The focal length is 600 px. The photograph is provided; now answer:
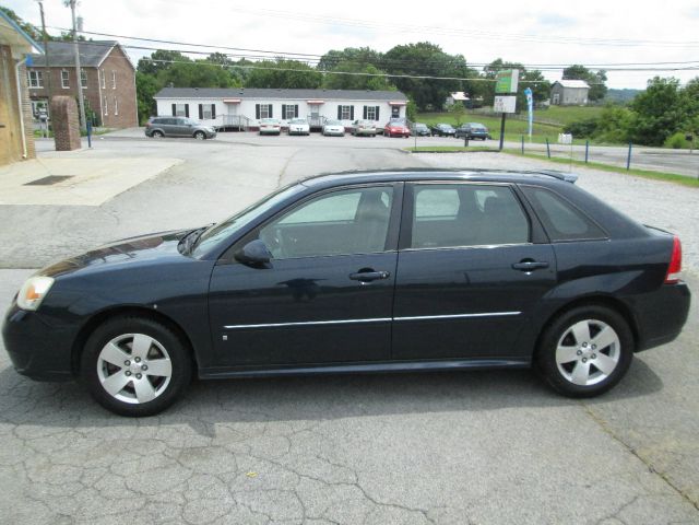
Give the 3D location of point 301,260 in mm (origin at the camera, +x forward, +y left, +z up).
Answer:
(4000, 316, 11)

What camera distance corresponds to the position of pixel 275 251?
4.12m

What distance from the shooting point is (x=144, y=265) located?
3996 mm

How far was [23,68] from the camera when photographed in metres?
20.5

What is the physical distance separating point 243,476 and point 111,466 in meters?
0.76

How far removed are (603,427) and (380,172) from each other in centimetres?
231

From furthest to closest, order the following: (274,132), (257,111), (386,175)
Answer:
(257,111) > (274,132) > (386,175)

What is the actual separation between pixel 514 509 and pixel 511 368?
1.37 meters

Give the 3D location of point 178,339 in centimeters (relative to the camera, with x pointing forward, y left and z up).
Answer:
(395, 112, -51)

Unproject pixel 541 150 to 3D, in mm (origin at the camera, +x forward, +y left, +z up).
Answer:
(38781, -12359, 7218)

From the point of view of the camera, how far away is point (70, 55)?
201 feet

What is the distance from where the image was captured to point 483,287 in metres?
4.08

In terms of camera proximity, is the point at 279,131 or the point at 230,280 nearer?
the point at 230,280

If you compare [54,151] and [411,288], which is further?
[54,151]

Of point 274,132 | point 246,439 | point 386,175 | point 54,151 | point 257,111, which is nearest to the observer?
point 246,439

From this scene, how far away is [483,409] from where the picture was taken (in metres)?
4.09

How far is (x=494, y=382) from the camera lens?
454 cm

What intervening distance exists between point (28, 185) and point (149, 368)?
12.8 meters

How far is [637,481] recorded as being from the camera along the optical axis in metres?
3.26

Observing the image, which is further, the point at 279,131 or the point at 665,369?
the point at 279,131

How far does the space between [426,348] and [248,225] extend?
1.48 m

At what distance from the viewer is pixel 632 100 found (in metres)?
63.8

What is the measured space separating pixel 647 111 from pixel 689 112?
146 inches
